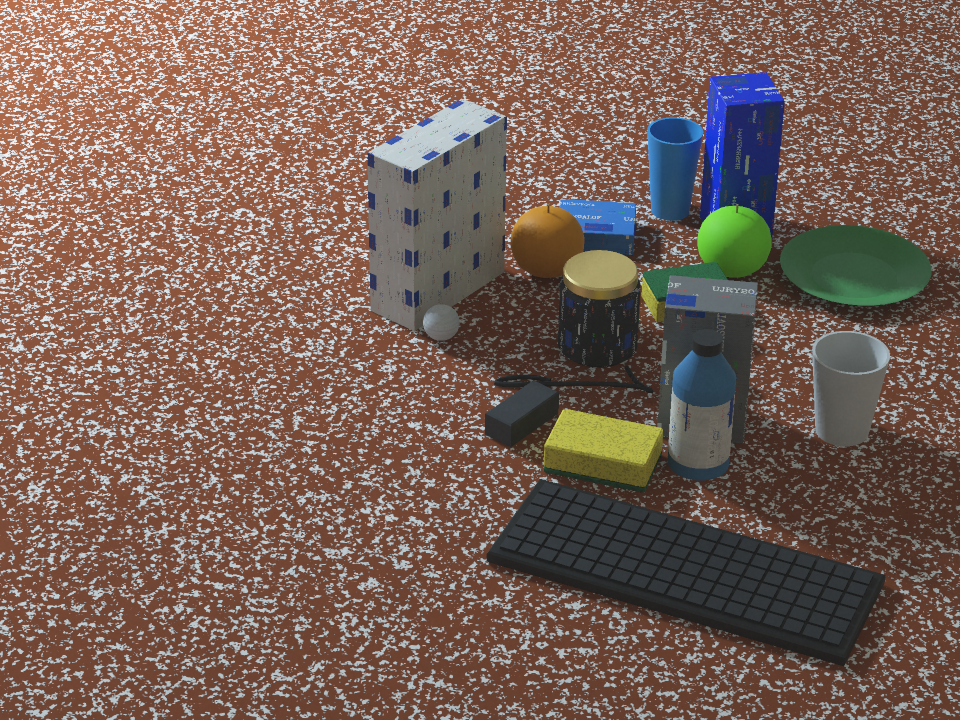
In this image, is the jar located at <599, 308> over 2 m away from the camera? Answer yes or no.
yes
In this image, is the box located at <742, 145> over 6.6 m away from the camera? Answer yes or no.
no
In this image, is the cup located at <847, 385> over 1 m away from the camera? Answer yes or no.
yes
In this image, is the plate located at <855, 265> over 4.6 m away from the camera? Answer yes or no.
no
In this image, is the spot at pixel <295, 61> over 2 m away from the camera? Answer yes or no.
yes
